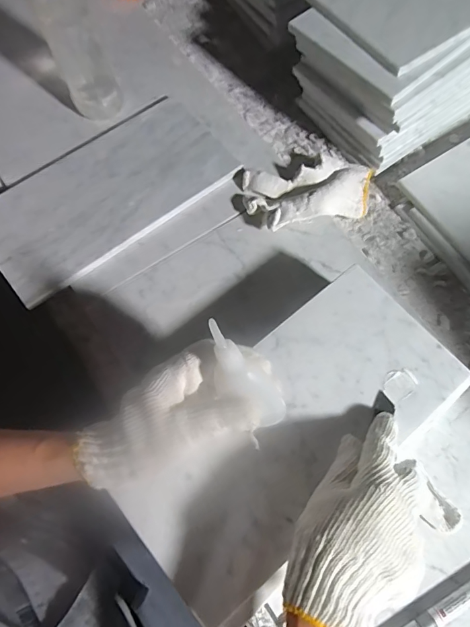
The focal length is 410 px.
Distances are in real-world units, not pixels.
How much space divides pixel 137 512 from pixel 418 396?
0.840 feet

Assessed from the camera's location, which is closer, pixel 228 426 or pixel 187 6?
pixel 228 426

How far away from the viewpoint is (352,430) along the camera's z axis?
33.9cm

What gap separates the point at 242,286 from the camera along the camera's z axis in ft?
1.566

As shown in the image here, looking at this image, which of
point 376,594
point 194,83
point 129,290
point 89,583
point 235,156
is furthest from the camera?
point 194,83

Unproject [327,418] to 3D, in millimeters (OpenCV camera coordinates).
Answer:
(81, 92, 347)

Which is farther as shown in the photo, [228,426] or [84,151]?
[84,151]

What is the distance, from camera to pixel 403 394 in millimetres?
353

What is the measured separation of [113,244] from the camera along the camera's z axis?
0.504 m

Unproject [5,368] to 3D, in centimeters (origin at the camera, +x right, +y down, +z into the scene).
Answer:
(-77.7, 19.5, 147.0)

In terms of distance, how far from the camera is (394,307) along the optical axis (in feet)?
1.269

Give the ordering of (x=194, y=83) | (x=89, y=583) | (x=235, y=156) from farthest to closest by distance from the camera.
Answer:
1. (x=194, y=83)
2. (x=235, y=156)
3. (x=89, y=583)

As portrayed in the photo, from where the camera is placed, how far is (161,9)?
691mm

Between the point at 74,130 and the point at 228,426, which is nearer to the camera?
the point at 228,426

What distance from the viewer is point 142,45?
65.1 centimetres

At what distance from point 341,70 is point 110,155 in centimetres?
29.9

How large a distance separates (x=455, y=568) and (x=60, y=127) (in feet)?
2.283

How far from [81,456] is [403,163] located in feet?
1.721

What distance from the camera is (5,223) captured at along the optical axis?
516 mm

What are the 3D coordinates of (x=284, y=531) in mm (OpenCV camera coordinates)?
(40, 172, 312)

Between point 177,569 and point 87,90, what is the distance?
1.845 feet

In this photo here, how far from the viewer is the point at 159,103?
593mm

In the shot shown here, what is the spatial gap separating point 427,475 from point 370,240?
27.9 centimetres
